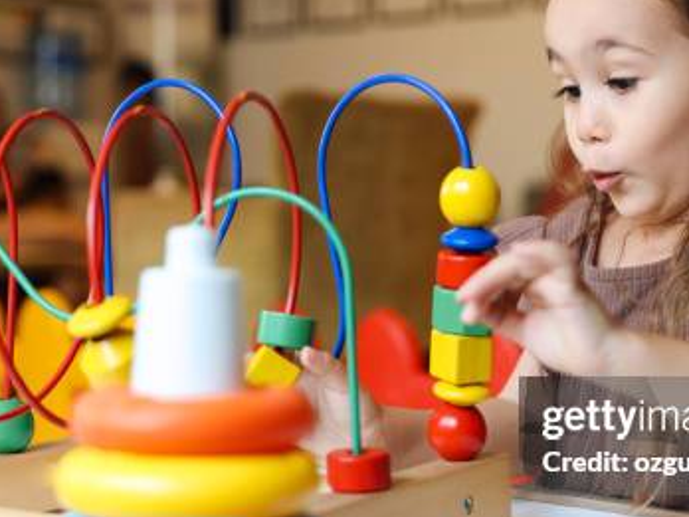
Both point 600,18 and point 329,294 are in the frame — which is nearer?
point 600,18

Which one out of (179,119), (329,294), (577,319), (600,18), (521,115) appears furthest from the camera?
(179,119)

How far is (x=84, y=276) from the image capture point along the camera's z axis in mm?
4390

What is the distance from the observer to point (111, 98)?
5.78 m

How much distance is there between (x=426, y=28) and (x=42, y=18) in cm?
161

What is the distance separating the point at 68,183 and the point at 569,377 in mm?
3950

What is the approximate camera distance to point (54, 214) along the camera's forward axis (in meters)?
4.38

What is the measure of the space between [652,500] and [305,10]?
4795 mm

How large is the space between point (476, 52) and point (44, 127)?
159 cm

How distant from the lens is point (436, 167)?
312 cm

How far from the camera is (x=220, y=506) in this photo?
1.44 ft

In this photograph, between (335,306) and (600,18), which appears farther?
(335,306)

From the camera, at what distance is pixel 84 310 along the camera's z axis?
0.55 meters

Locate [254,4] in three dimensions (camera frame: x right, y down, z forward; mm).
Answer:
(-371, -1047, 5631)

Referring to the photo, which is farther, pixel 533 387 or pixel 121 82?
pixel 121 82

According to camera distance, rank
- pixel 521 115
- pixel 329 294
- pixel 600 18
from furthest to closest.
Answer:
pixel 521 115
pixel 329 294
pixel 600 18

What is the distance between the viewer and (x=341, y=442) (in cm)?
85

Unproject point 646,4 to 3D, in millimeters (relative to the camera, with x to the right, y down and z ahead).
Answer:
(209, -175, 929)

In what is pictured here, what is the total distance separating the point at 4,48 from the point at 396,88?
1.86 m

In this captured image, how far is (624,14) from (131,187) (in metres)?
4.37

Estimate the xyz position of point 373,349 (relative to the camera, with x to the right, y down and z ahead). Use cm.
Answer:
(3, 11, 161)

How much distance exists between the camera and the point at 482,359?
0.69 meters

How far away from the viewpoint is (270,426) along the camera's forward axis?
0.45m
